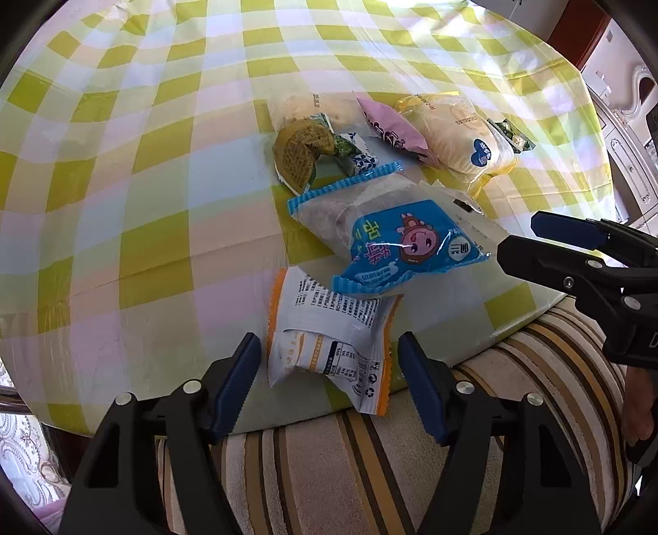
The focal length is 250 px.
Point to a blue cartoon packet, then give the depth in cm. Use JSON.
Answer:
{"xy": [395, 247], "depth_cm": 10.2}

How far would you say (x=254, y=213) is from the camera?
146 mm

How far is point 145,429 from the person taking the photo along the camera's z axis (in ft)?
0.178

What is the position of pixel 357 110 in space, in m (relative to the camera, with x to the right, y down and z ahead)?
(0.022, -0.130, 0.171)

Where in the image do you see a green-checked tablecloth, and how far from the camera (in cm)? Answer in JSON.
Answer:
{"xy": [144, 206], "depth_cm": 14.0}

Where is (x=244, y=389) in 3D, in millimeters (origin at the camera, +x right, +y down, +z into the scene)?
(-33, 45, 87)

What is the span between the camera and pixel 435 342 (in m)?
0.134

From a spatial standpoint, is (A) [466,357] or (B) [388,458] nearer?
(B) [388,458]

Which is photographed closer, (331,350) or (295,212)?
(331,350)

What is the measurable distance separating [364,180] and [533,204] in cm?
19.6

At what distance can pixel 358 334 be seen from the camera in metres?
0.102

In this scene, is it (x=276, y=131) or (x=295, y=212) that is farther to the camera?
(x=276, y=131)

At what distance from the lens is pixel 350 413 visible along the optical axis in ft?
0.382

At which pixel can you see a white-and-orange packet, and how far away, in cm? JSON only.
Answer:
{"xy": [329, 350], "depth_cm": 9.8}

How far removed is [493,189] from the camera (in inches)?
7.23

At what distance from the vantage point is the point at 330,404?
11.7cm

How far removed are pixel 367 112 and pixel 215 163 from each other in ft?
0.397

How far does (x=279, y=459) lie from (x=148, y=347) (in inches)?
3.67

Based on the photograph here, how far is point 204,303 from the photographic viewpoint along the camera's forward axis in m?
0.126

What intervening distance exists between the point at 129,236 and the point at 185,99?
0.533ft
